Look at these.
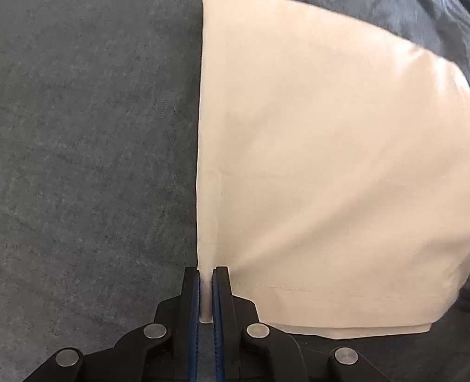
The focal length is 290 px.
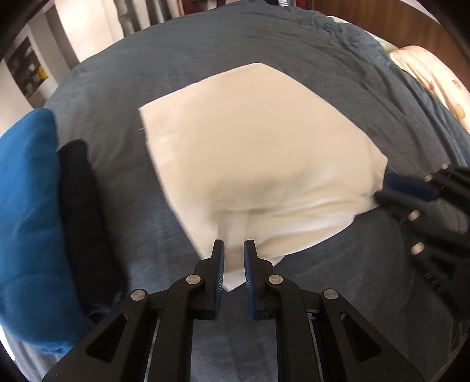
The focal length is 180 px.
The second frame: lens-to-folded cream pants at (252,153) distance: 16.4 cm
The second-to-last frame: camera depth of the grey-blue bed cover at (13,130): 13.6 cm
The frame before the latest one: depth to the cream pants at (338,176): 15.7 cm
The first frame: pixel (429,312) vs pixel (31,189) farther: pixel (429,312)
